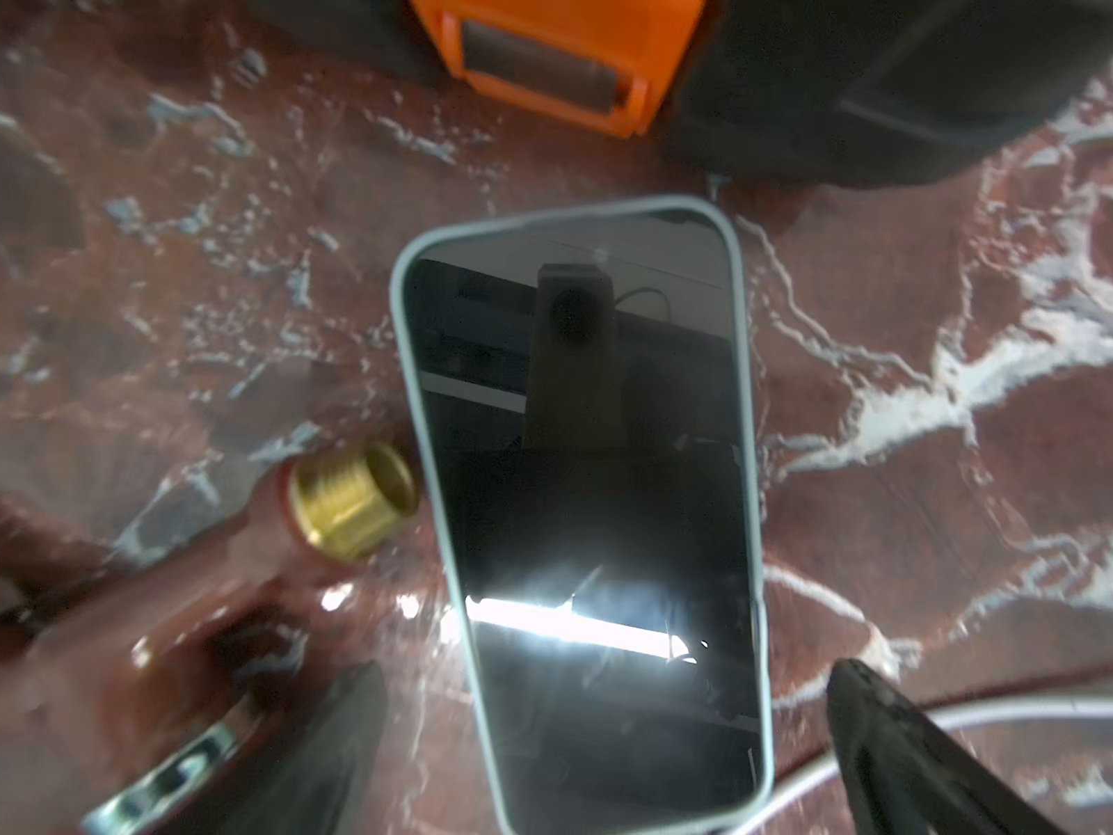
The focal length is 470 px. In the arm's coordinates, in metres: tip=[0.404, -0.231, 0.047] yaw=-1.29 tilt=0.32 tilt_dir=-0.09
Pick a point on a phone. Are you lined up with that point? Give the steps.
Phone: pixel (572, 320)
Going straight down, the gripper lands at: (592, 619)
Offset right in the image: about -0.003 m
Offset up in the image: about 0.068 m
Image right, in the arm's axes = (cos(yaw), sin(yaw)) = (cos(-1.29), sin(-1.29)) = (0.277, -0.961)
Image up, in the arm's axes = (-sin(yaw), cos(yaw)) = (0.961, 0.277)
Move = offset right * image right + offset up * image up = -0.003 * (0.277, -0.961) + 0.068 * (0.961, 0.277) = (0.065, 0.022) m
New position = tip + move = (0.404, -0.231) + (0.065, 0.022) = (0.469, -0.209) m
Length of the move = sqrt(0.065^2 + 0.022^2) = 0.069 m
Lined up (within 0.02 m)? 0.069 >= 0.02, so no
